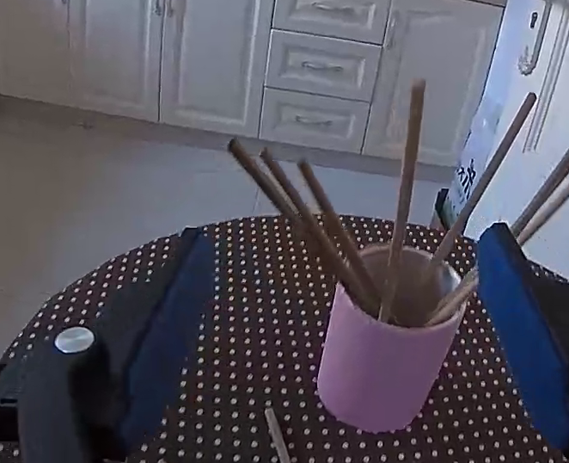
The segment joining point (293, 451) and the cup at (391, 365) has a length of 89 mm.
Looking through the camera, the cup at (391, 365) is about 304 mm away.
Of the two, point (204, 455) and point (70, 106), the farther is point (70, 106).
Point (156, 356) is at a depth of 88 mm.
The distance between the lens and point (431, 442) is 337 mm.
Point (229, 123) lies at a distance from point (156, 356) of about 1945 mm.
